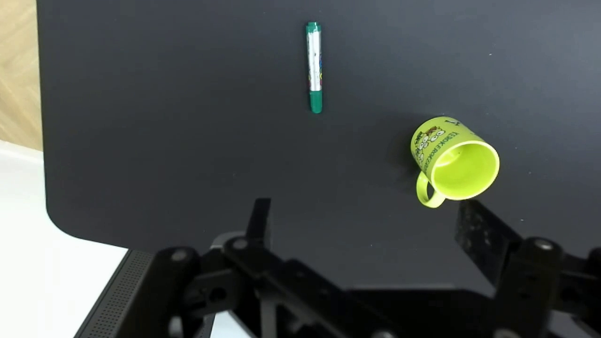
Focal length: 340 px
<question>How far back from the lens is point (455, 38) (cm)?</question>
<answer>45.7 cm.</answer>
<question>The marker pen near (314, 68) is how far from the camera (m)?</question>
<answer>0.455 m.</answer>
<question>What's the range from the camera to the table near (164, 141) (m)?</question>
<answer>0.519 m.</answer>
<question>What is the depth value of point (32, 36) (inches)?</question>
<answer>46.5 in.</answer>
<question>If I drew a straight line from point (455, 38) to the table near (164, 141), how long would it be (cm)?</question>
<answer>43.6 cm.</answer>
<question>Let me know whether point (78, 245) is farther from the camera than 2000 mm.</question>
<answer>No.</answer>
